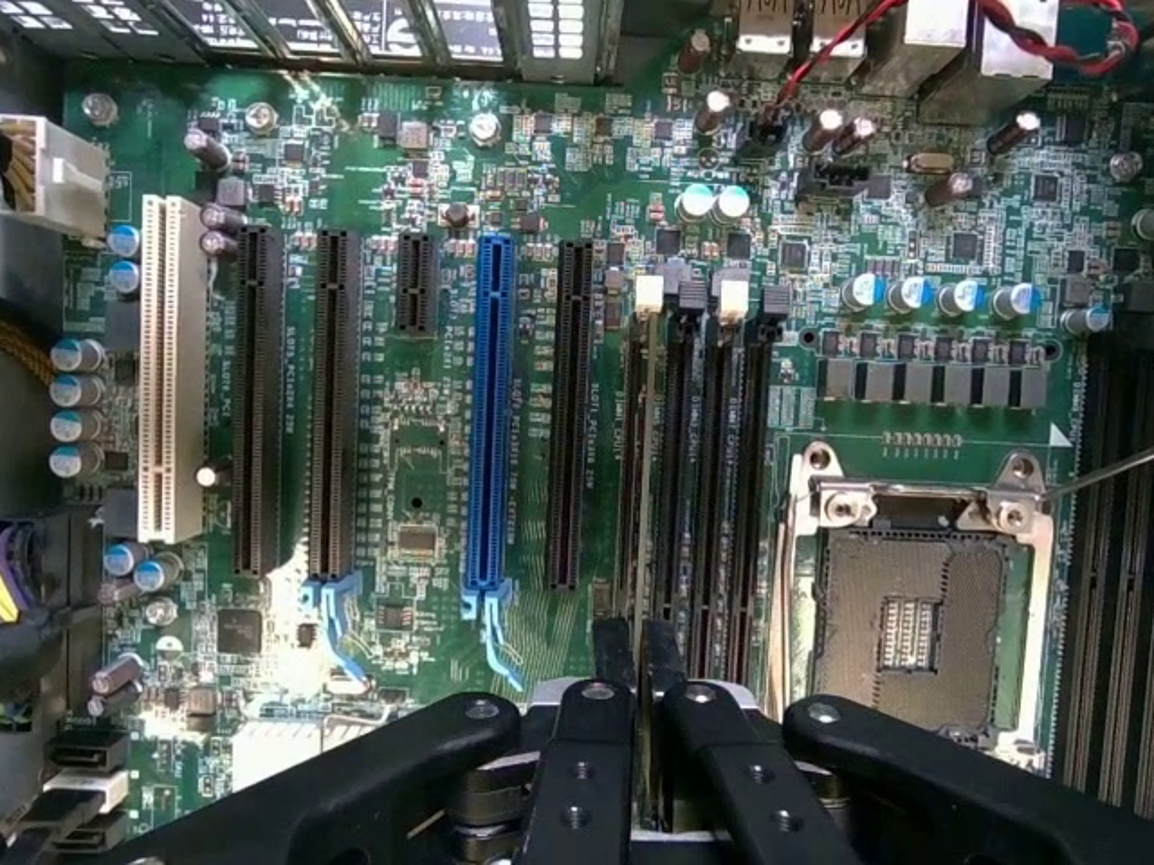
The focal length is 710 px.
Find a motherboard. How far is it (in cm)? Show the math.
Position in the image: (478, 368)
Edge pixels: (61, 449), (1080, 427)
Apparent span = √((1080 - 61)² + (449 - 427)²) = 1019 px
Actual span ≈ 26.9 cm
Distance from the camera = focal length · actual span / apparent span = 710 · 26.9 / 1019 = 18.7 cm
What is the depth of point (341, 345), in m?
0.177
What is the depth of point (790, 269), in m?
0.187
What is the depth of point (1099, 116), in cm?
18.6
